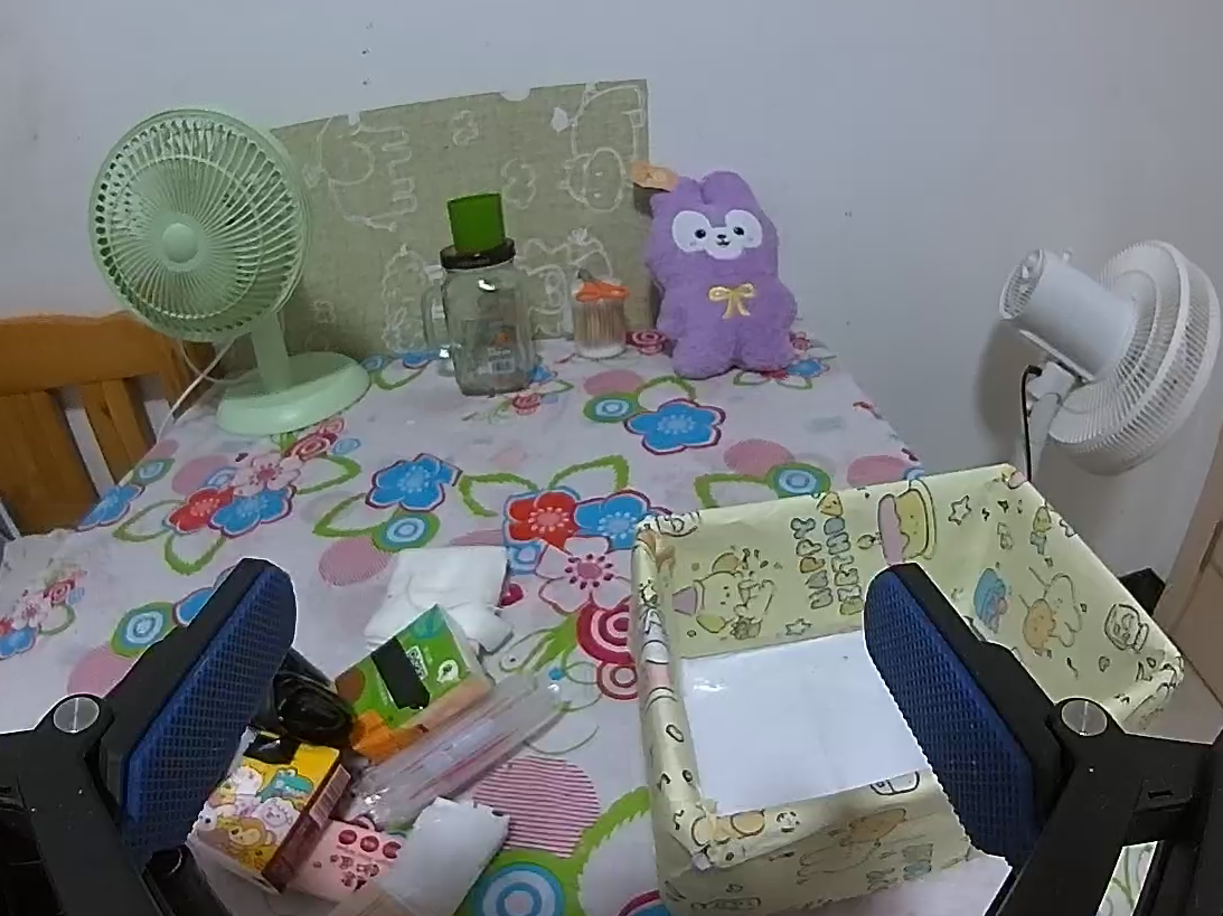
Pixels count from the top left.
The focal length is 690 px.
Numbering the items starting from the image's left edge, which gets number 1, the white fan or the purple plush rabbit?
The purple plush rabbit.
If the purple plush rabbit were moved halfway toward the white fan, would it then be right of the white fan in the camera's view?
No.
